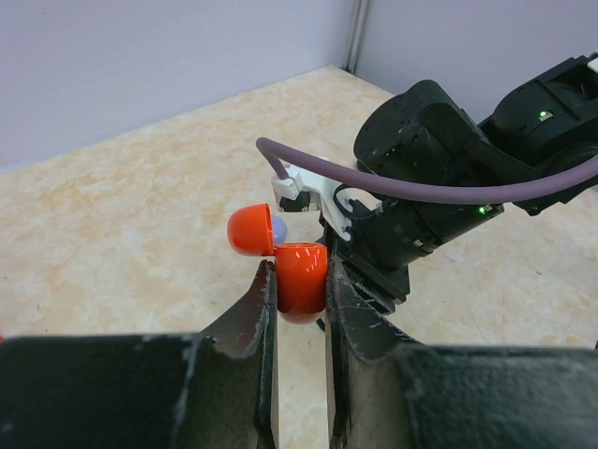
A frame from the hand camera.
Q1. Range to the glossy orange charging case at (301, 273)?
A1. 0.128 m

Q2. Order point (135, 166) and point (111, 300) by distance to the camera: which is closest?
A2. Point (111, 300)

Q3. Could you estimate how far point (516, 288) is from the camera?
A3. 0.464 m

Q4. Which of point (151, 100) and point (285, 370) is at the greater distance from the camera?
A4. Point (151, 100)

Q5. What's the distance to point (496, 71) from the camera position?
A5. 0.723 m

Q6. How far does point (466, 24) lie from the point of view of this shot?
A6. 0.722 m

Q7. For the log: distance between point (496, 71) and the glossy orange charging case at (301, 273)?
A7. 0.781 m

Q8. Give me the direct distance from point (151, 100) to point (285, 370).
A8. 0.502 m

